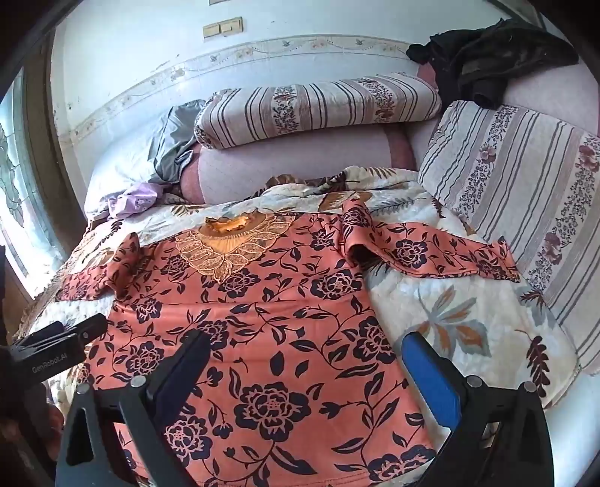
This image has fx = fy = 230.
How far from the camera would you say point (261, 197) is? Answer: The depth is 26 inches.
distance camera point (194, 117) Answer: Depth: 28 inches.
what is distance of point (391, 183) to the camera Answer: Somewhere near 25 inches.
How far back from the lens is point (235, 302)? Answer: Depth: 13 inches.
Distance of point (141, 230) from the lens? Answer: 23 inches or so.
